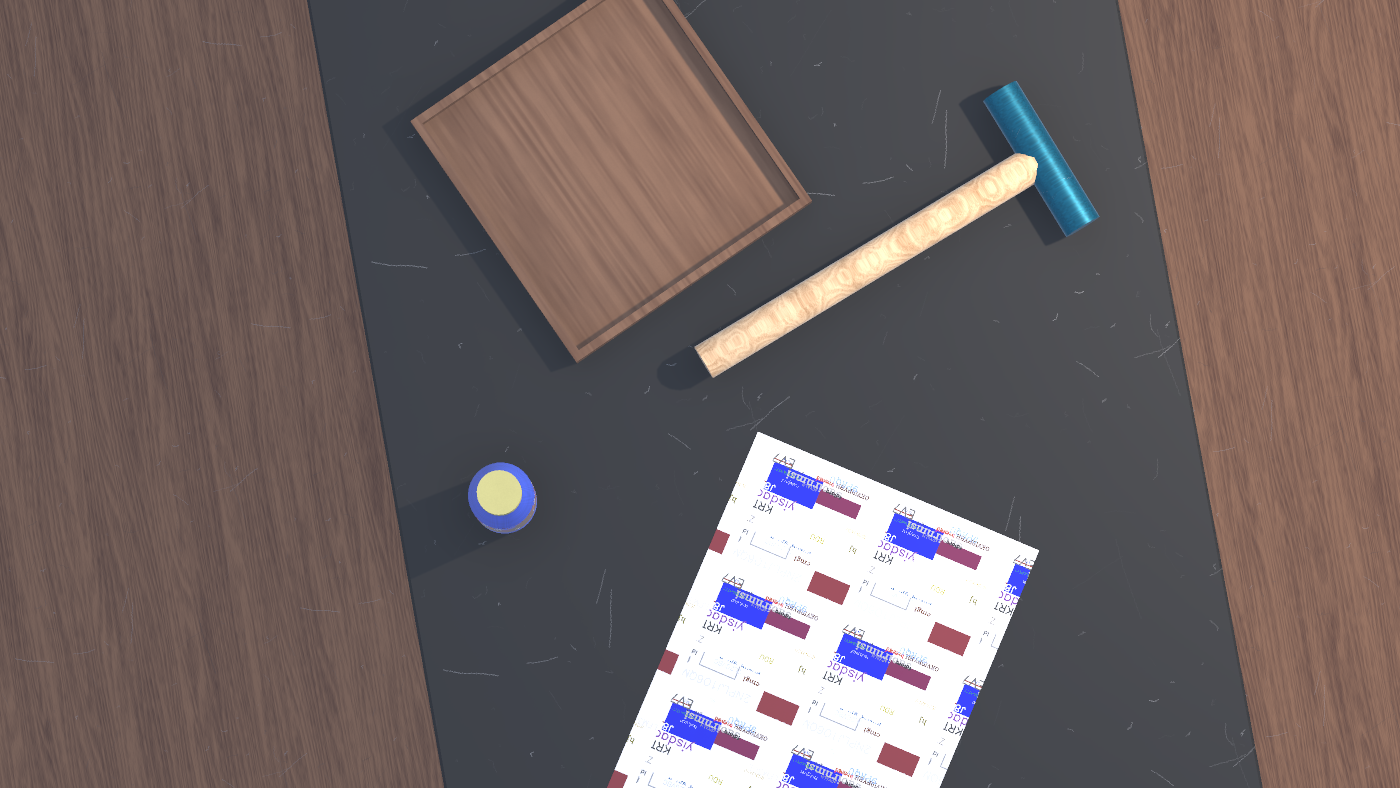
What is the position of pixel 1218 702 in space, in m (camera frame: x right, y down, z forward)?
(0.356, 0.212, 4.137)

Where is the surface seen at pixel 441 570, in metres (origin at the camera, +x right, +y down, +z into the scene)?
(-0.178, 0.121, 4.144)

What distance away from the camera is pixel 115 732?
188.73 inches

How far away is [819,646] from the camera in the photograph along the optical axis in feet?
13.582

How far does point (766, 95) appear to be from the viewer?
13.673 feet

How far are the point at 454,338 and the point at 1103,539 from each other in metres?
0.468

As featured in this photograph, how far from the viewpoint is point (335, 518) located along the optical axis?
15.766 ft

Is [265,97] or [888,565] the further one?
[265,97]

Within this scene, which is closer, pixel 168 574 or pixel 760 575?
pixel 760 575

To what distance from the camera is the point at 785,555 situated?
4.144 m

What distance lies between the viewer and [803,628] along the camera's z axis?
414.1 cm

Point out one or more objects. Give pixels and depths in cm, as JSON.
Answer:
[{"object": "tray", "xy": [610, 165], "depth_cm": 416.1}]

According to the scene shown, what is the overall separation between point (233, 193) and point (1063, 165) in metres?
0.925

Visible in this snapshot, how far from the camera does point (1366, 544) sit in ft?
15.754

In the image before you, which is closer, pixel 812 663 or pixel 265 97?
pixel 812 663

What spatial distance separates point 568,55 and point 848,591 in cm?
41.8

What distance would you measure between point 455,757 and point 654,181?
42.0 centimetres

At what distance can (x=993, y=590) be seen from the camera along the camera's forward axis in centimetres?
414.2
